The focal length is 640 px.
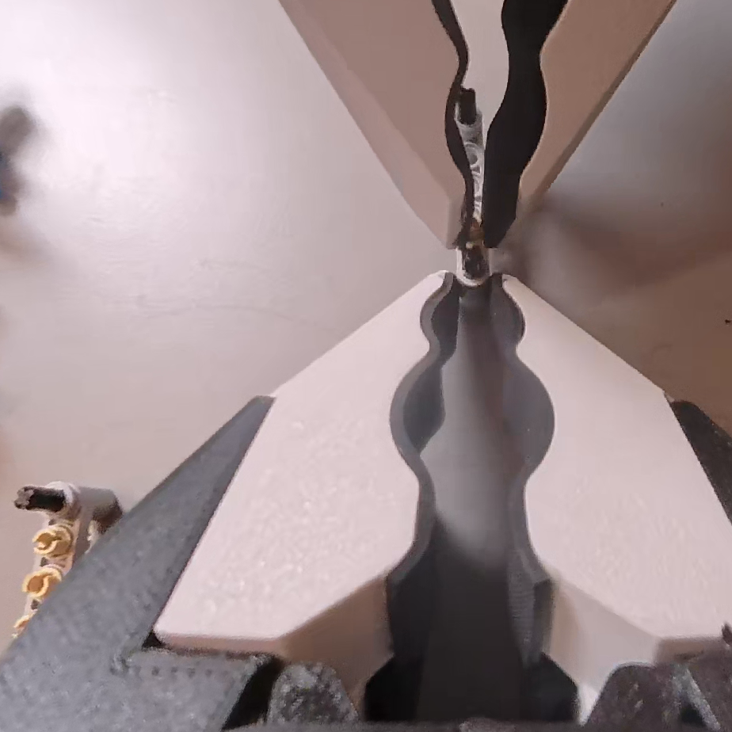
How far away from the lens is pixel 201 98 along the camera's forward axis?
18.4cm

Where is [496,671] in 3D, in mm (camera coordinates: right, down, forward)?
(29, 63, 133)

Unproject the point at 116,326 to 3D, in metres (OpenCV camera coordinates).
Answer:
(-0.058, -0.010, 0.170)

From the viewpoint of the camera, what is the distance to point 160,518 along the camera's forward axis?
83mm

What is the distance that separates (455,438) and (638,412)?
0.06 metres

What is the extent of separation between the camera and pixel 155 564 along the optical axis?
0.08 metres

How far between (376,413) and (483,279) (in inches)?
2.43

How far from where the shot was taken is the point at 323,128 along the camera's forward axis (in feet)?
0.57

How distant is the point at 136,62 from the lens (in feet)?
0.63

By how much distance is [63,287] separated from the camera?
0.18 m

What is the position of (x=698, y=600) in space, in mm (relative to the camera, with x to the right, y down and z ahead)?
(36, 25, 63)

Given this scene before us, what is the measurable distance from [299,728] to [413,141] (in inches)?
3.31

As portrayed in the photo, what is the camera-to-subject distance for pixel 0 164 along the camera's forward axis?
19.0cm

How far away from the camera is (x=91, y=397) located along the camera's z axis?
167 millimetres

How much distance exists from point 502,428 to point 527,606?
7.4 cm

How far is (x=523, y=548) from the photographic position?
0.237ft
